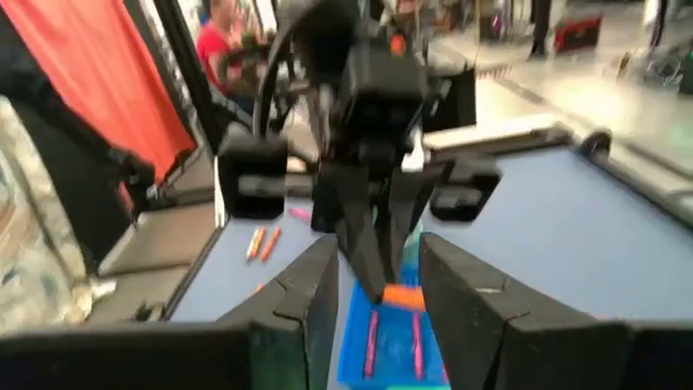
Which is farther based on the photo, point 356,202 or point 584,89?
point 584,89

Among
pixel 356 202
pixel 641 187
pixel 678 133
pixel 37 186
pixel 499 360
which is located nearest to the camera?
pixel 499 360

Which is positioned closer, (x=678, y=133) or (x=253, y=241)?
(x=253, y=241)

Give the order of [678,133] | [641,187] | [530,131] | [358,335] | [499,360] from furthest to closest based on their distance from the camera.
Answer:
[678,133], [530,131], [641,187], [358,335], [499,360]

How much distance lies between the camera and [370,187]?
23.4 cm

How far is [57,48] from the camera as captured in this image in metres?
2.116

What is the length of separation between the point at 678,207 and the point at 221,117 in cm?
78.2

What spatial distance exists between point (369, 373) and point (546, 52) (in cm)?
532.3

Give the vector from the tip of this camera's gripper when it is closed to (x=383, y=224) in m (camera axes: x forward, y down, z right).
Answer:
(0.109, 0.001, 0.014)

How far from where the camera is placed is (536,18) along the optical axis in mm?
4368

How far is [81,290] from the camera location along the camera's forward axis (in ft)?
6.366

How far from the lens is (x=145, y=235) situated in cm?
254.1

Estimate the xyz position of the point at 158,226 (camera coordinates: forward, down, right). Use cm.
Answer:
(262.0, 25.0, -138.7)

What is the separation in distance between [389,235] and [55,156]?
247.0cm

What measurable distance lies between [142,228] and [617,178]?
9.483 feet

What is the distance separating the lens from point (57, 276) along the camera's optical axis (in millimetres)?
1837

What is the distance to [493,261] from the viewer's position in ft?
1.578

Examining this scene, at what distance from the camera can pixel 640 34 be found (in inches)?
157.10

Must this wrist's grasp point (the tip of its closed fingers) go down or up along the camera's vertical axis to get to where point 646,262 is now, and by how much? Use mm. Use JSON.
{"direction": "down", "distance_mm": 66}

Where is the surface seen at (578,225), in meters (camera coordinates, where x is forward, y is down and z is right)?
(0.507, 0.047, 0.342)

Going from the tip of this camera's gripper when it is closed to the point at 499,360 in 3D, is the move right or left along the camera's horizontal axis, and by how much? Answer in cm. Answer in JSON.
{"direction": "right", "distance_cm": 1.7}

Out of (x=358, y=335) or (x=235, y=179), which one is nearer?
(x=235, y=179)

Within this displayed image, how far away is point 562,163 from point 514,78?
3969 millimetres

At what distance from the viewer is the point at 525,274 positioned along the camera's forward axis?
448mm

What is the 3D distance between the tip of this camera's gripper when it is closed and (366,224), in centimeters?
9.4

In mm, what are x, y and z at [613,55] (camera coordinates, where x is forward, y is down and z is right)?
(3814, -1508, 2955)

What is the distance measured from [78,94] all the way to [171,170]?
1.127 metres
